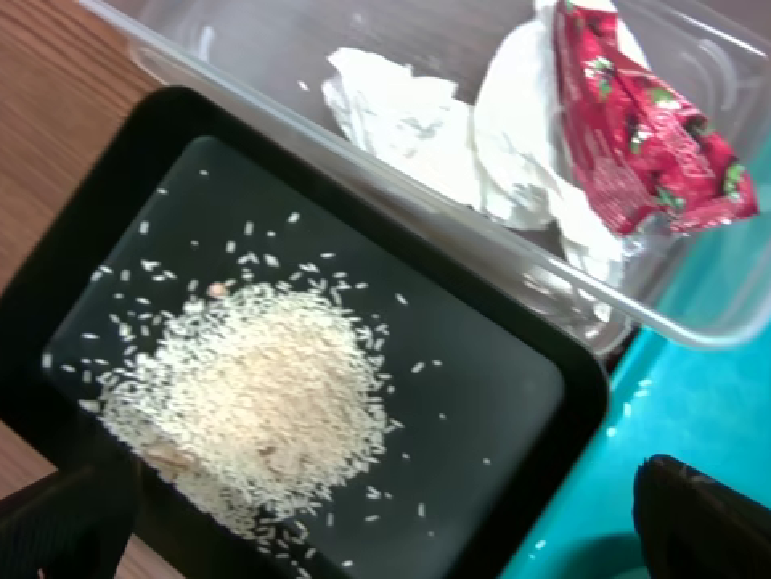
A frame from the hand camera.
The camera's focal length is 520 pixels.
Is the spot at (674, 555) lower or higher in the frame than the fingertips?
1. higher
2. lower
2
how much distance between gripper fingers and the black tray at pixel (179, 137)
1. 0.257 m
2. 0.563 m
1
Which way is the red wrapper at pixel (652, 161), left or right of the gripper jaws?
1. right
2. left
1
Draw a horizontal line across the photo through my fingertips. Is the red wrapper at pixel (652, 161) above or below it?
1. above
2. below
1
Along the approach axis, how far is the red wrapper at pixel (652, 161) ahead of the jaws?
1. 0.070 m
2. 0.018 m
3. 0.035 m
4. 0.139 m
4
